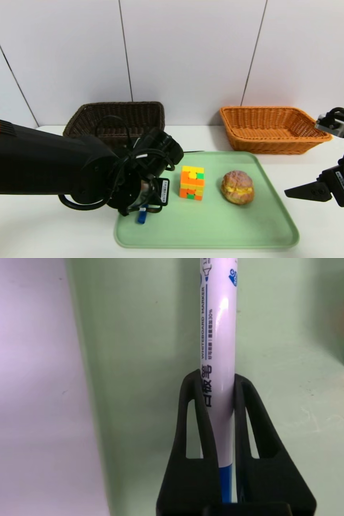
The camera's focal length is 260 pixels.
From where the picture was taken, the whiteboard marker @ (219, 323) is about 0.141 metres away.
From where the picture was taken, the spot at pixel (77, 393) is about 0.150 metres away.
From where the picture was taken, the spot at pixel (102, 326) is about 0.143 metres away.
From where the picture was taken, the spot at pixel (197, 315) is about 0.138 metres away.
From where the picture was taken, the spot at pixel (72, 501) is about 0.158 metres away.
